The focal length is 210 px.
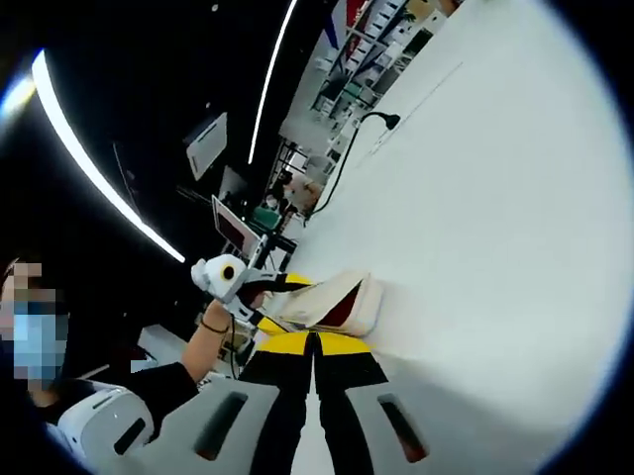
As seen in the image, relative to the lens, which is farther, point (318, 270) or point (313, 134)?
point (313, 134)

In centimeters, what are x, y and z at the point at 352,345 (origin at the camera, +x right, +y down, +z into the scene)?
(1.8, 5.2, 8.9)

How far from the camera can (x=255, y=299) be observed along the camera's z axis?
0.369m

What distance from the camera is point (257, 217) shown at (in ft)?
6.471

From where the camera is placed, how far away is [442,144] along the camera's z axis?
16.5 centimetres

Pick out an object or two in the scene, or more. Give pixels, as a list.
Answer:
- case [332,297]

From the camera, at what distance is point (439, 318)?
9.0 cm

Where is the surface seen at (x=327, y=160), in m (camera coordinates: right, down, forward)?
(0.225, -1.350, 3.501)

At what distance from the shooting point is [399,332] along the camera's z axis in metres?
0.112

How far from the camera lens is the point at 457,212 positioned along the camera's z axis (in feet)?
0.378

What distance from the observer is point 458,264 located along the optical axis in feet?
0.316

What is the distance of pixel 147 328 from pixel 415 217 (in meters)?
5.402

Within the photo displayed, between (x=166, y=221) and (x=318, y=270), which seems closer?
(x=318, y=270)

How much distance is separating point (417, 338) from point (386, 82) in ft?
16.760

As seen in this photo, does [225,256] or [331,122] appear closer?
[225,256]

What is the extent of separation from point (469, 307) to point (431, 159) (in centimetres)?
15.7

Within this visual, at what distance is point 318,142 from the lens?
560.6 centimetres

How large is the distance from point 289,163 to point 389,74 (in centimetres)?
394.9
